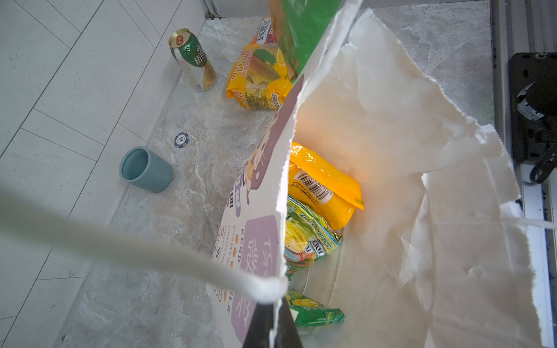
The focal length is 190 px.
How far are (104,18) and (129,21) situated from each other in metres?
0.055

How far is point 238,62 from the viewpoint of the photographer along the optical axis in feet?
1.504

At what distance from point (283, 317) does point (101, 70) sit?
589 millimetres

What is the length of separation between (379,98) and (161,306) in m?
0.462

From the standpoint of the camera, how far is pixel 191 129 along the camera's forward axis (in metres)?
0.498

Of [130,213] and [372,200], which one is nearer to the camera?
[372,200]

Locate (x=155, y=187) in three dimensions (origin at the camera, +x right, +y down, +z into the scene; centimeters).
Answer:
(-25.6, 1.0, 43.5)

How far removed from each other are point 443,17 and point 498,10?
0.301 ft

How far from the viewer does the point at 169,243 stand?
409 mm

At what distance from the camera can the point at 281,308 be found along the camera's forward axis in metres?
0.073

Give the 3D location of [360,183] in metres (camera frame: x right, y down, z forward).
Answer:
(0.127, 0.002, 0.273)

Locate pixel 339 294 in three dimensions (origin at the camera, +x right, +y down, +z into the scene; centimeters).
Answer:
(10.6, 15.9, 29.4)

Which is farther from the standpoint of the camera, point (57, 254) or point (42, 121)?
point (57, 254)

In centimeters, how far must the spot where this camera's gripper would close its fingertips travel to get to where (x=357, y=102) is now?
16.8

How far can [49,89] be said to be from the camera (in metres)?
0.361

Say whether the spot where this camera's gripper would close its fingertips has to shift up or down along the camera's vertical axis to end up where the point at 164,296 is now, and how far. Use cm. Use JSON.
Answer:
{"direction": "down", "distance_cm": 15.3}

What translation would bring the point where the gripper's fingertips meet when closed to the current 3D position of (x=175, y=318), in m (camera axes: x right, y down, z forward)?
(-0.173, 0.182, 0.262)

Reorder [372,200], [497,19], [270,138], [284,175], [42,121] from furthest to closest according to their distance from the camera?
[497,19] → [42,121] → [372,200] → [270,138] → [284,175]

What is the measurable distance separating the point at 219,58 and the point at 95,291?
61.7cm

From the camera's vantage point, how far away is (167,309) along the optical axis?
365mm

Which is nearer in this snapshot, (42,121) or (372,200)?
(372,200)

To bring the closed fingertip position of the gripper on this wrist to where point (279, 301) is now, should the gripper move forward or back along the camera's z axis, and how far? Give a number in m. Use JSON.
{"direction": "back", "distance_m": 0.020}

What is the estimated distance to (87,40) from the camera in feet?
1.301

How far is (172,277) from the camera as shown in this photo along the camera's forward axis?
0.384 m

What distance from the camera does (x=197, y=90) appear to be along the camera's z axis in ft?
1.770

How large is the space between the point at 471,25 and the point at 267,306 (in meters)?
0.652

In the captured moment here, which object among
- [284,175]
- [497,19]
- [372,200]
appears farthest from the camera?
[497,19]
